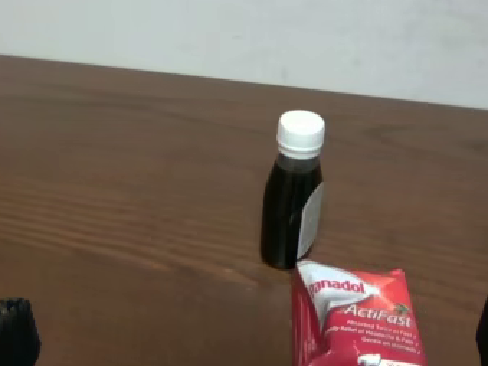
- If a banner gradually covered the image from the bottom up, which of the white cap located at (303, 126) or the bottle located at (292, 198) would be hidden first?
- The bottle.
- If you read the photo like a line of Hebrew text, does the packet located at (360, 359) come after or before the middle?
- Before.
